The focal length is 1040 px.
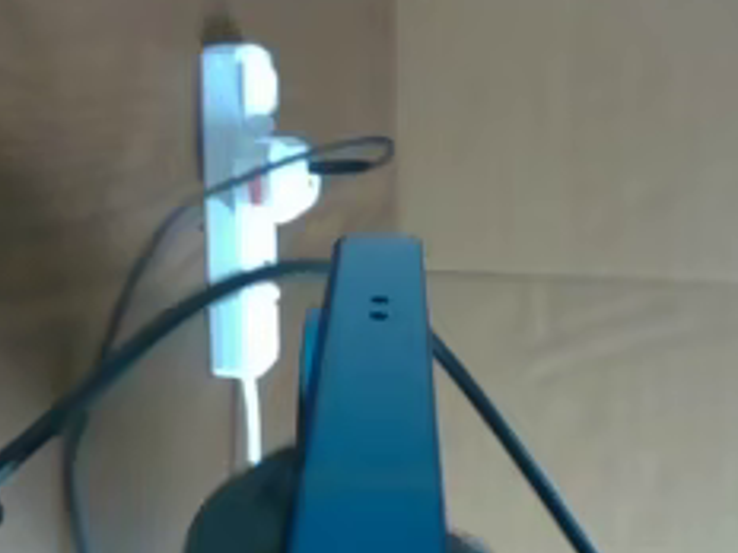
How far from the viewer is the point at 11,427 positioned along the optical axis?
460mm

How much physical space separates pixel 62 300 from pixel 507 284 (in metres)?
0.58

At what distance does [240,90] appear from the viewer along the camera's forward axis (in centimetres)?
61.7

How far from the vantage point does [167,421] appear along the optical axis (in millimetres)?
600

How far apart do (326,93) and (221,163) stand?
0.788 ft

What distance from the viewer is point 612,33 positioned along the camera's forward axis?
37.20 inches

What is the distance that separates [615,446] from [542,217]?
227 millimetres

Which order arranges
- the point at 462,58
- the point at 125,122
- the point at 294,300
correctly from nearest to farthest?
the point at 125,122
the point at 294,300
the point at 462,58

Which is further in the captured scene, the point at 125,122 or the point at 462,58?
the point at 462,58

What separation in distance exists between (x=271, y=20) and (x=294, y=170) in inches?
6.62

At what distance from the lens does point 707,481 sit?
96.7cm

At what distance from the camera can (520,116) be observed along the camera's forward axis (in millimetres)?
979

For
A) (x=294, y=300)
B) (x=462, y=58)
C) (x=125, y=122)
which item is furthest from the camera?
(x=462, y=58)

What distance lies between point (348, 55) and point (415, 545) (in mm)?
836

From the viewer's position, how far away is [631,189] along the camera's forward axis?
0.96m

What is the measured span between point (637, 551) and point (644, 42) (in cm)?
47.7

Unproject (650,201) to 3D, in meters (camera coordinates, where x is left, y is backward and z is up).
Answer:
(-0.259, -0.953, 0.070)

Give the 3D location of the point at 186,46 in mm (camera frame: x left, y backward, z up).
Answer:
(108, -603, 136)

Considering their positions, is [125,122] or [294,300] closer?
[125,122]

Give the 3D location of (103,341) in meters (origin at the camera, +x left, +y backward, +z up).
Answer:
(0.136, -0.531, -0.033)

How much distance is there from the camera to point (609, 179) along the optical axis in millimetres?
961

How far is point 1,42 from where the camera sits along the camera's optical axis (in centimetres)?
43.9
